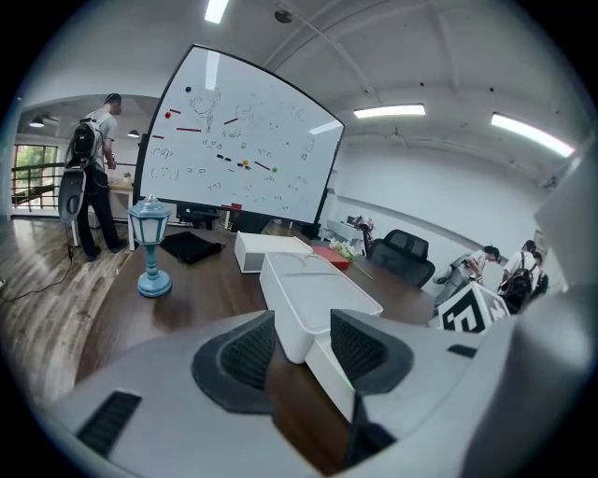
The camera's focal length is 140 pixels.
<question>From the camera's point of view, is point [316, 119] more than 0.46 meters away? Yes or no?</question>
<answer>Yes.</answer>
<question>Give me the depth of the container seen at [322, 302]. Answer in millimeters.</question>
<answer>243 millimeters.</answer>
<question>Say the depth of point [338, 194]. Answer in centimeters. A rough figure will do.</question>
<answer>386 centimeters.</answer>
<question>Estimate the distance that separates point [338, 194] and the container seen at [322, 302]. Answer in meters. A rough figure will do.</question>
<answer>4.02 meters.</answer>
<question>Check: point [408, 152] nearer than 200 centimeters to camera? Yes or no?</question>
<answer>No.</answer>
